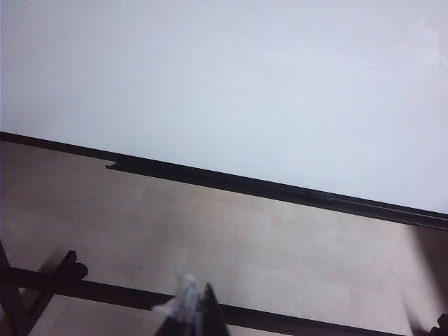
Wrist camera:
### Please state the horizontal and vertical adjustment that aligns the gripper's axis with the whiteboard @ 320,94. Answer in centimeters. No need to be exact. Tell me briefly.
It's 12 cm right and 4 cm down.

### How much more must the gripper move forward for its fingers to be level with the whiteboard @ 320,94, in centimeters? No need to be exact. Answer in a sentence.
Projected onto the approach axis, the distance from the fingertips to the whiteboard @ 320,94 comes to 34 cm.

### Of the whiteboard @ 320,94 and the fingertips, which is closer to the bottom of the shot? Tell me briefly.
The fingertips are nearer the bottom of the shot than the whiteboard @ 320,94.

